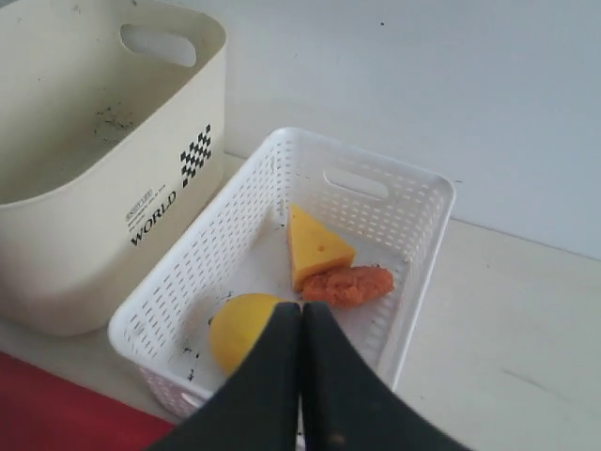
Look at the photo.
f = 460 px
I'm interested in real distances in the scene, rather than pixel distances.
range point x=542, y=406 to point x=254, y=310 ... 20.6 cm
point x=542, y=406/point x=515, y=193 farther from lens ... point x=515, y=193
distant one of point x=254, y=310, point x=441, y=186 ... point x=441, y=186
distance from camera to point x=537, y=85 ... 32.7 cm
